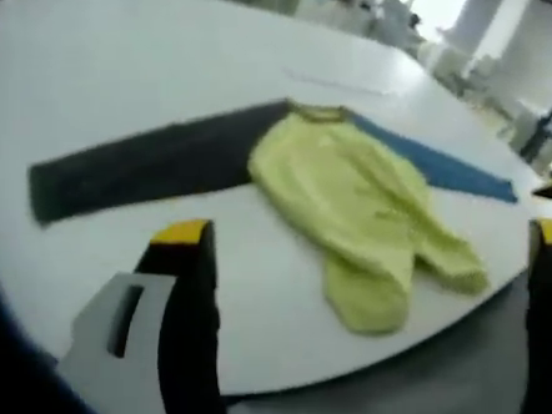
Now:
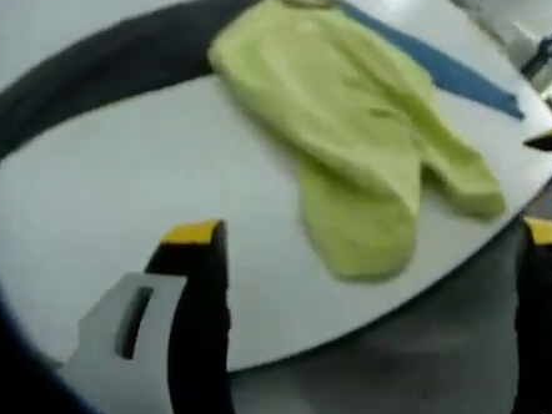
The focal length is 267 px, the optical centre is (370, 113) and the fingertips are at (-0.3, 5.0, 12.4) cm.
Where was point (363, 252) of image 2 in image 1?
[370, 315]
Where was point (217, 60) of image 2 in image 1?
[256, 172]
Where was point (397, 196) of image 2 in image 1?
[393, 277]
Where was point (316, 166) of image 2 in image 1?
[335, 258]
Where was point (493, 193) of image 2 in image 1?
[477, 273]
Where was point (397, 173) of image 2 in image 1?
[395, 261]
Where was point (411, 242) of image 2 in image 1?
[404, 309]
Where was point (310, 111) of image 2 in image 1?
[330, 219]
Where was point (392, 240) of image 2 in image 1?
[389, 305]
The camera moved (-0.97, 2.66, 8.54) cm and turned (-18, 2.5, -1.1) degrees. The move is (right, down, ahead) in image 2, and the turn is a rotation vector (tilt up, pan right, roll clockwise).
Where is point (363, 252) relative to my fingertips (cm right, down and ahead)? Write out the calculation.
In image 1: (370, 315)
Lens distortion: too large to triangulate
Estimated depth ≈ 17.5 cm
Right of the camera ≈ -0.5 cm
Down from the camera ≈ 10.2 cm
From the fingertips = (right, down, depth) − fingertips = (-0.5, 10.2, 17.5) − (-0.3, 5.0, 12.4) = (-0.2, 5.2, 5.1) cm
Between the fingers? no
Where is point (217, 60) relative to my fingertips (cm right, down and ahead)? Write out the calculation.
In image 1: (256, 172)
Lens distortion: too large to triangulate
Estimated depth ≈ 21.8 cm
Right of the camera ≈ -14.3 cm
Down from the camera ≈ -5.0 cm
From the fingertips = (right, down, depth) − fingertips = (-14.3, -5.0, 21.8) − (-0.3, 5.0, 12.4) = (-14.0, -10.0, 9.4) cm
Between the fingers? no
